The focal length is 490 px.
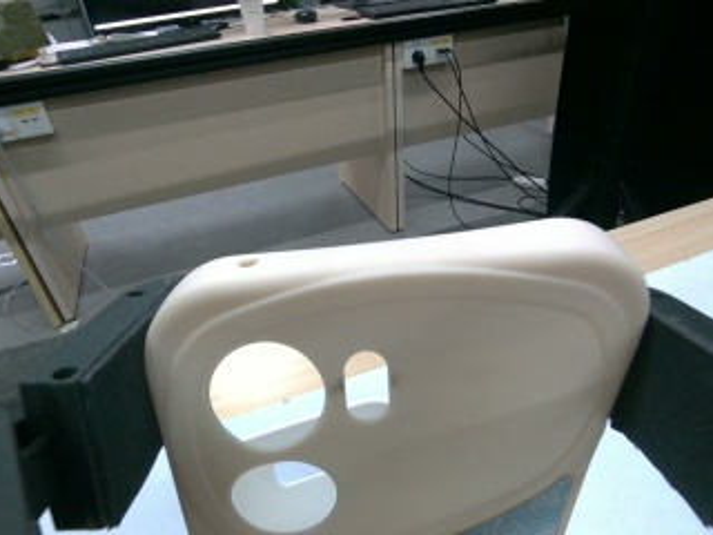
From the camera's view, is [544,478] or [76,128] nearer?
[544,478]

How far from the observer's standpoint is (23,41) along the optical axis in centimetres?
131.3

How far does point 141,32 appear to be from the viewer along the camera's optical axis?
1.58m

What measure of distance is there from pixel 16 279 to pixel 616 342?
7.242ft

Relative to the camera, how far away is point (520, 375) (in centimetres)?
8.1

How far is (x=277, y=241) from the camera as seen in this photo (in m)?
1.91

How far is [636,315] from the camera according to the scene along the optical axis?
0.260 feet

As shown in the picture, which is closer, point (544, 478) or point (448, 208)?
point (544, 478)

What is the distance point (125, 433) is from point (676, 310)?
9.1 cm

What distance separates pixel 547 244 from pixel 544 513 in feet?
0.18

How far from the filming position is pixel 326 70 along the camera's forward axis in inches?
58.76

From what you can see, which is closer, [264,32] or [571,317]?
[571,317]

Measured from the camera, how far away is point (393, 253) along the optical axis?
7.4cm

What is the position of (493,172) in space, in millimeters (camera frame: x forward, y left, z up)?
(2216, -625, 432)

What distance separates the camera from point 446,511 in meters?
0.09

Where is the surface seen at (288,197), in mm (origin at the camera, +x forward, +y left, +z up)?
(2242, 315, 326)

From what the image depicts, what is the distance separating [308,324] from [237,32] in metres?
1.58
